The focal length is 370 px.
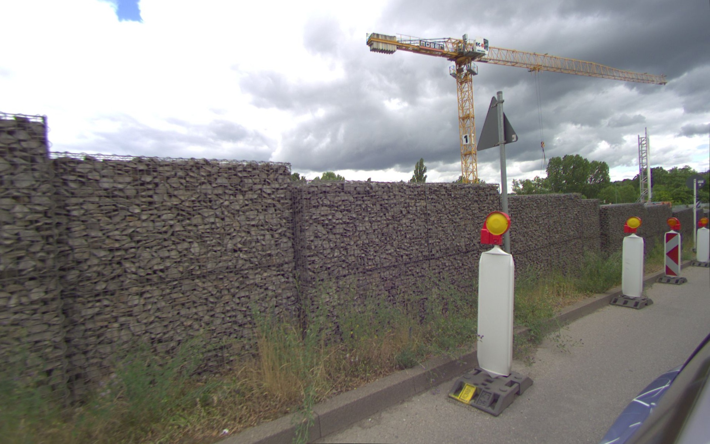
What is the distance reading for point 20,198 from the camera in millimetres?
2363

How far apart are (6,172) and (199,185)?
1.28 m

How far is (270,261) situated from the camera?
3.74 meters

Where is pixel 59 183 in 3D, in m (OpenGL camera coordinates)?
(-2.09, 0.24, -2.65)

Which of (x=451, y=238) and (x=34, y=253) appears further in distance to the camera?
(x=451, y=238)

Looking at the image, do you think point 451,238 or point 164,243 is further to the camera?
point 451,238

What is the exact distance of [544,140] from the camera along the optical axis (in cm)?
5879

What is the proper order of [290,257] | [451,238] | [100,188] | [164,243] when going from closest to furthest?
[100,188] → [164,243] → [290,257] → [451,238]

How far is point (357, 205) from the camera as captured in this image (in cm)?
426

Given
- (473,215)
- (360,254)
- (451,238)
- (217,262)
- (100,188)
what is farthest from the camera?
(473,215)

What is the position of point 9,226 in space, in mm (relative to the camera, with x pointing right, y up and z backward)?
(-2134, -51, -2298)

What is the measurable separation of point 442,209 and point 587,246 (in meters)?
5.84

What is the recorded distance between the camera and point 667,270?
10.5 m

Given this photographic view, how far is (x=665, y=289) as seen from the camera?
7821mm

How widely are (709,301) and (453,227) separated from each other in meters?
5.25

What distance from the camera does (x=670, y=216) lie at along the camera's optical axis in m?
14.9

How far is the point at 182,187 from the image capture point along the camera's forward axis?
322cm

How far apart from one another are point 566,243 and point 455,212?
13.6ft

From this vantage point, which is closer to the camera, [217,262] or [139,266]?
[139,266]

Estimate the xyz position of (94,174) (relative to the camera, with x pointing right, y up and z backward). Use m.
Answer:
(-1.94, 0.31, -2.78)

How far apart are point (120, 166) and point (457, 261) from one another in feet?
14.3

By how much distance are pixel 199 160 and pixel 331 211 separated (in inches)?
56.0

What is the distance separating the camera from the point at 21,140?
236cm
